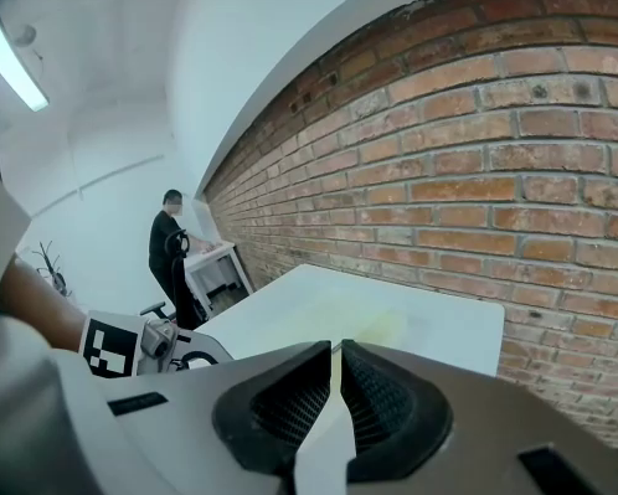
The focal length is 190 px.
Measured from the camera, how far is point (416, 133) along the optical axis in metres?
0.338

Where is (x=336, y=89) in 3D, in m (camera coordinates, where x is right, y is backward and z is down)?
(0.065, -0.434, -0.442)

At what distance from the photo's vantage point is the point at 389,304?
0.478 meters

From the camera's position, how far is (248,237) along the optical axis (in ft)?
5.047

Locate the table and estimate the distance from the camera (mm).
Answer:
(434, 316), 374 mm

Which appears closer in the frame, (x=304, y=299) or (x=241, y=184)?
(x=304, y=299)

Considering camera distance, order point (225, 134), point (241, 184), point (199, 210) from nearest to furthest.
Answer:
point (225, 134)
point (241, 184)
point (199, 210)

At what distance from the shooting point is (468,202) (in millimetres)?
309

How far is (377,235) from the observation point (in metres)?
0.539

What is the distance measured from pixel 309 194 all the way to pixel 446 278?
1.797 feet

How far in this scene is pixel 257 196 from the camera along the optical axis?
1.103 metres

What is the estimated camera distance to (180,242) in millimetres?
1215

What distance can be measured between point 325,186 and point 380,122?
282mm

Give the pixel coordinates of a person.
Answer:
(171, 249)

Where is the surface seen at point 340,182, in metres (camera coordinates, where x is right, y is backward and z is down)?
(0.097, -0.570, -0.205)

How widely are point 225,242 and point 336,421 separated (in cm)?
233.9

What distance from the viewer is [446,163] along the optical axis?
0.315m

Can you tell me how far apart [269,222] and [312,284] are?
1.738 ft

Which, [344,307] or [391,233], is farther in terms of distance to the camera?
[344,307]
